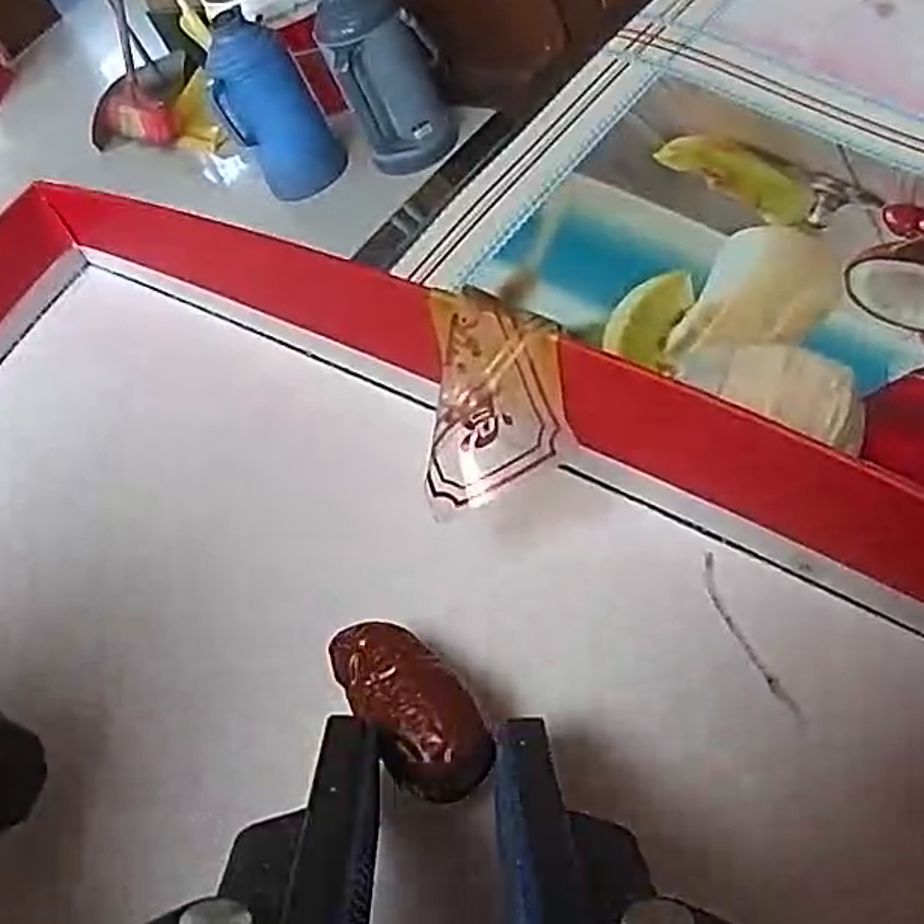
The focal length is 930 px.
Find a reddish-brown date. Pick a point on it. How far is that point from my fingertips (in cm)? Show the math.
Where the fingertips would meet: pixel (441, 760), depth ≈ 12.9 cm
Reddish-brown date: pixel (410, 709), depth ≈ 12.5 cm
Forward = object depth − fingertip depth = 12.5 − 12.9 = -0.4 cm
Right of the fingertips ≈ -0.4 cm
Down from the fingertips ≈ -0.8 cm
Total distance = √(forward² + right² + down²) = √((-0.4)² + (-0.4)² + (-0.8)²) = 1.0 cm
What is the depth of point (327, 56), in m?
1.390
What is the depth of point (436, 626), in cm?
14.6
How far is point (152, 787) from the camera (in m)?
0.145
